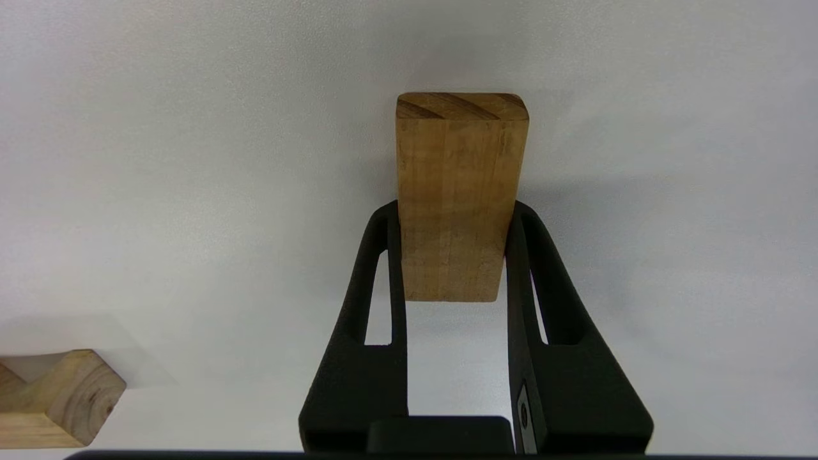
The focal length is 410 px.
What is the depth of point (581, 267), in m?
0.168
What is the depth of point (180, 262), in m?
0.168
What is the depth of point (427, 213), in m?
0.123
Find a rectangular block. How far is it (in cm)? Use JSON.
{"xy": [461, 130], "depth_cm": 10.7}
